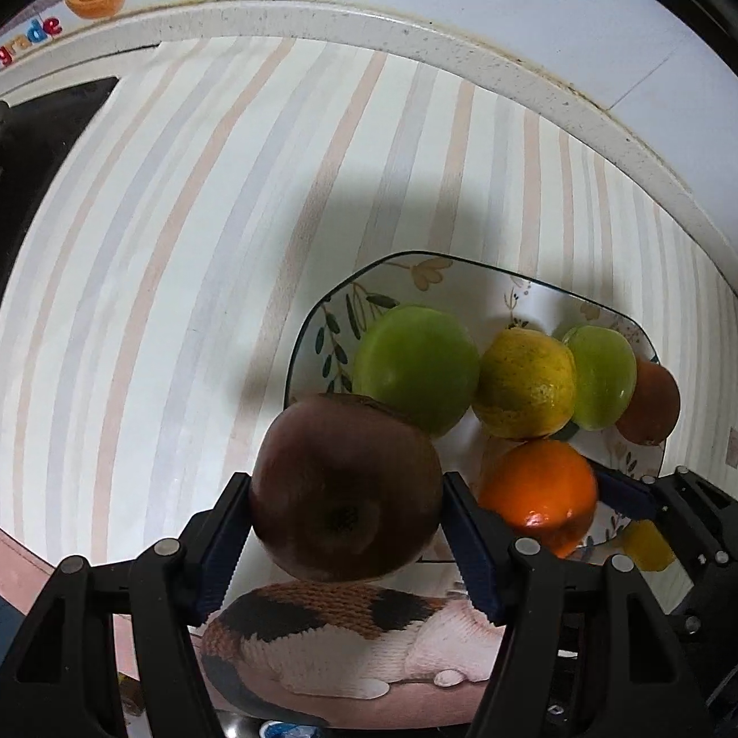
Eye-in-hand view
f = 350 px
Q1. Would you mind estimating how wide the dark red apple located at column 346, row 490 is in millimetres? Answer in JSON.
A1. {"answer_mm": 56}

Q2. How far away does the orange located at column 541, row 487 sit from the point where this was shot in millimetres? Answer in JSON.
A2. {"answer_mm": 117}

Q3. Which is nearer in depth, the oval patterned plate or the dark red apple located at column 346, row 490? Answer in JSON.
A3. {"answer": "dark red apple"}

